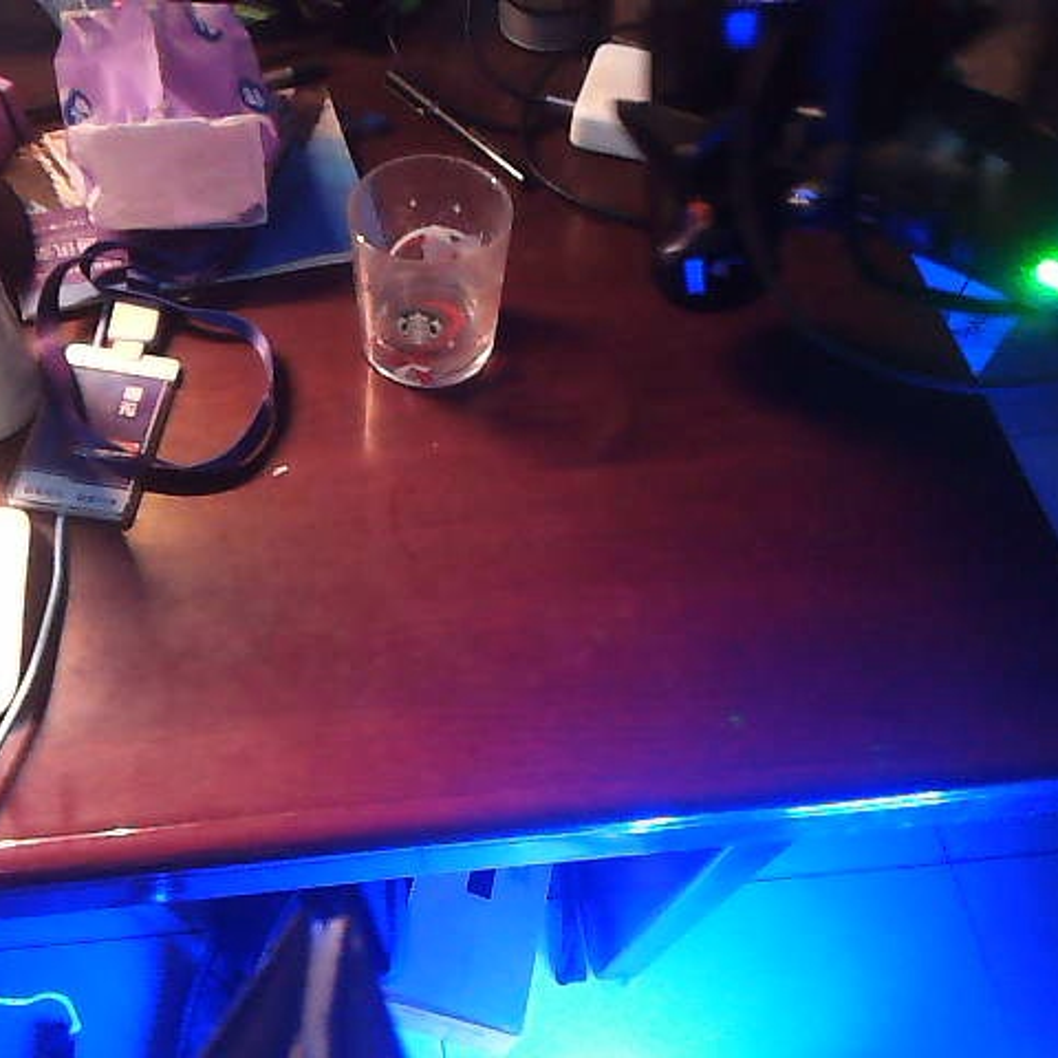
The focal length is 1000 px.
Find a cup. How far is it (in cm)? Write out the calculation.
Pixel: (430, 214)
Endpoints: (430, 155), (430, 386)
Apparent span = 386 - 155 = 231 px
True span ≈ 11.4 cm
Distance from the camera = focal length * true span / apparent span = 1000 * 11.4 / 231 = 49.4 cm
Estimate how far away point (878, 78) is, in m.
0.356
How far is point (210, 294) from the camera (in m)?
0.572
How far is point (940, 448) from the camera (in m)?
0.519
